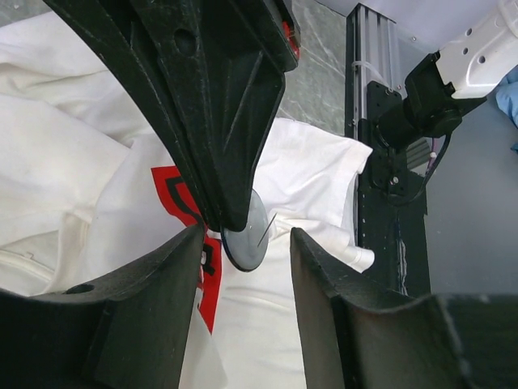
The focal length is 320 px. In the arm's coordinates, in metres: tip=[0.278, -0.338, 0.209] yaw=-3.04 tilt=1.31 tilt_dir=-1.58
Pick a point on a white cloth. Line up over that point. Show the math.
White cloth: pixel (82, 210)
Where the gripper would land: (245, 234)
Offset right in the picture ≈ -0.095 m
Offset up in the picture ≈ 0.050 m
Picture right, in the arm's axes = (cos(yaw), sin(yaw)) = (cos(-3.04), sin(-3.04)) = (-0.995, -0.101)
Picture up, in the arm's axes = (-sin(yaw), cos(yaw)) = (0.101, -0.995)
Move = offset right * picture right + offset up * picture up = -0.095 * (-0.995, -0.101) + 0.050 * (0.101, -0.995) = (0.100, -0.040) m
New position = tip + move = (0.278, -0.338) + (0.100, -0.040) = (0.378, -0.378) m
Length of the move = sqrt(0.100^2 + (-0.040)^2) = 0.108 m
Already lined up (within 0.02 m)? 0.108 >= 0.02, so no
